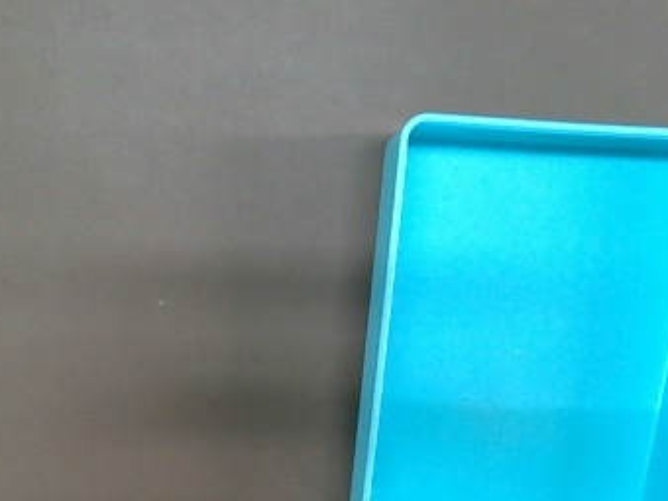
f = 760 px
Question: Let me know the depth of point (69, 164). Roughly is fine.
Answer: Close to 515 mm.

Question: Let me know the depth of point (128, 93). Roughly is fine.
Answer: Close to 513 mm.

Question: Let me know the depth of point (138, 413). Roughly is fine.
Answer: Close to 545 mm.

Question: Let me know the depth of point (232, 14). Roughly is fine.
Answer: Close to 514 mm.

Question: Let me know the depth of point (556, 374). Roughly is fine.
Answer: Close to 572 mm.

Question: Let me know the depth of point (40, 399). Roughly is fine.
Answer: Close to 535 mm.

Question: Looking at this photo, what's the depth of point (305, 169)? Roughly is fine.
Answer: Estimated at 533 mm.

